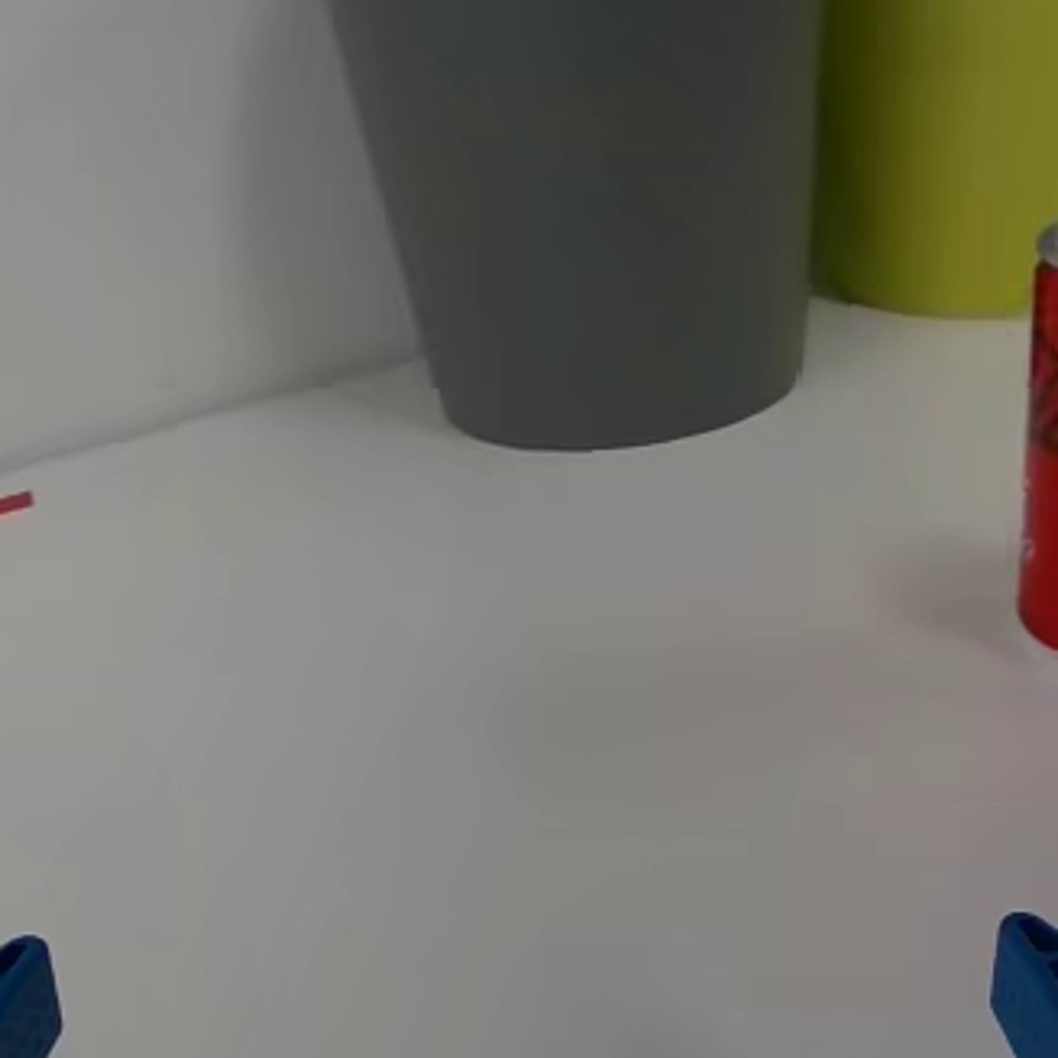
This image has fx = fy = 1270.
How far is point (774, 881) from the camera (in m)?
0.268
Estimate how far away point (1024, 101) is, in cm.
50.1
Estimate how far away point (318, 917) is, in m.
0.280
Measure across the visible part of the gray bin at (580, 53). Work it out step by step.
Actual size ~ 16.6 cm
Edge pixels: (366, 140), (816, 50)
Size in pixels = sqrt((816 - 366)**2 + (140 - 50)**2) = 459 px
